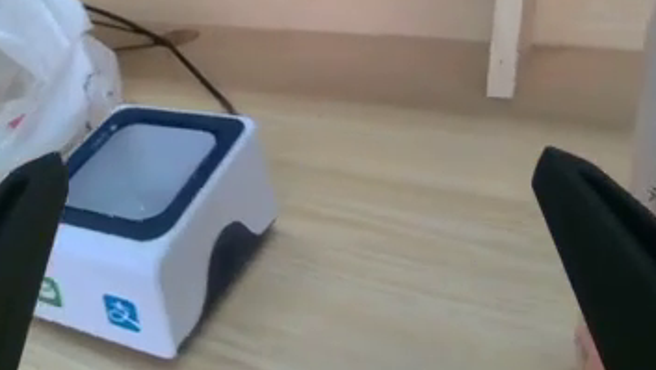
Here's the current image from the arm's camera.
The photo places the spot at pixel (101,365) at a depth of 0.274 m.
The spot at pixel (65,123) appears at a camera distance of 0.410 m.
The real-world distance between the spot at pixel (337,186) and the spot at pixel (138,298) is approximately 0.162 m.
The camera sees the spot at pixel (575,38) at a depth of 0.502 m.
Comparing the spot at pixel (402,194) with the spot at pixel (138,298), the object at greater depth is the spot at pixel (402,194).
